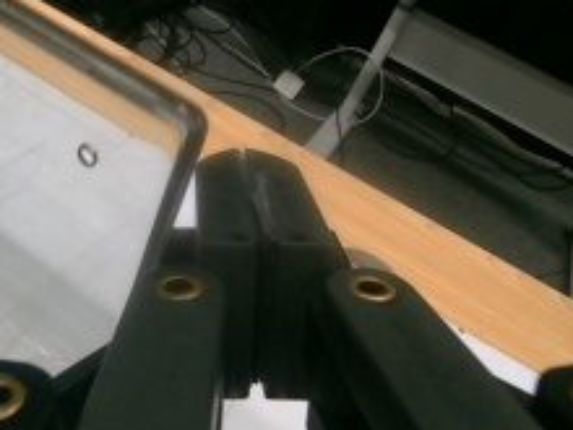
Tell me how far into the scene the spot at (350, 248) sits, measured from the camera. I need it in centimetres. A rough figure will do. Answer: 33 cm
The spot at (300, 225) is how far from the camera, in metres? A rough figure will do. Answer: 0.09 m
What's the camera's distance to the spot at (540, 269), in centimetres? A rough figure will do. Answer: 155 cm
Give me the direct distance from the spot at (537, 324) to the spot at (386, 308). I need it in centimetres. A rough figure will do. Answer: 32 cm
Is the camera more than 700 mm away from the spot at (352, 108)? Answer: yes
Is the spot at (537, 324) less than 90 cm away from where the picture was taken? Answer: yes
